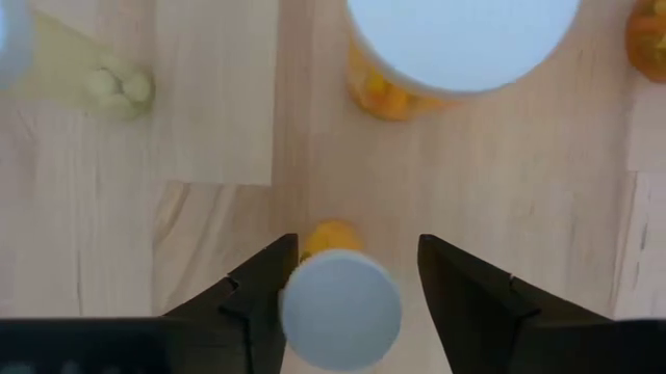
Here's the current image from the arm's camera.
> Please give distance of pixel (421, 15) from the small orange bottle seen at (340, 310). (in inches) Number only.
2.4
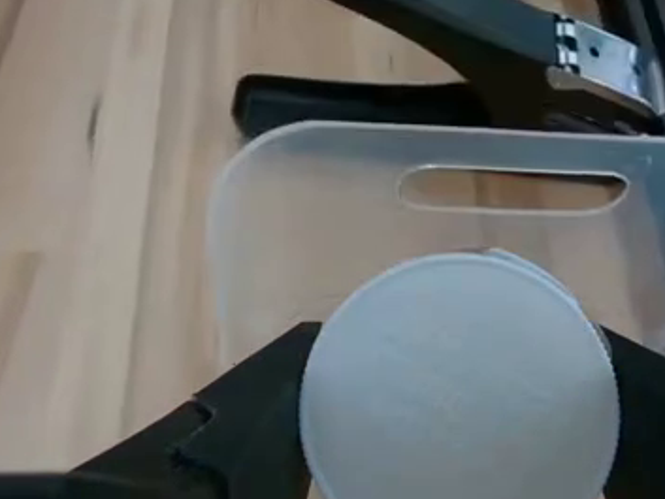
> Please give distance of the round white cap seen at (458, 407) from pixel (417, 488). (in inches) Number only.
0.5
